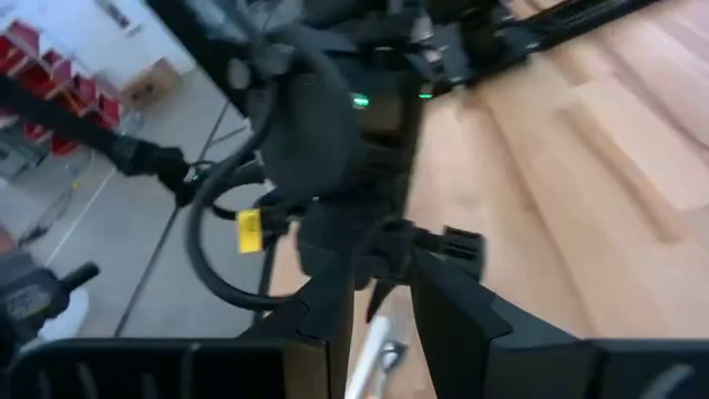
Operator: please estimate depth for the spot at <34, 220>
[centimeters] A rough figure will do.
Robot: 337 centimeters
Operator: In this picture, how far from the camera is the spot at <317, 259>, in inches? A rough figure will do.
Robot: 8 inches
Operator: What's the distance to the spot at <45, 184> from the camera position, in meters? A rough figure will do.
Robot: 3.85 meters
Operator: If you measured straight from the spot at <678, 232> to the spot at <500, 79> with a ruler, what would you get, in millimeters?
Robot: 306 millimeters
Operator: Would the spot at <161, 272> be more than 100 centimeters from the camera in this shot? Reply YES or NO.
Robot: YES
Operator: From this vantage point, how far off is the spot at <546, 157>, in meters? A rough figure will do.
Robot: 0.39 meters
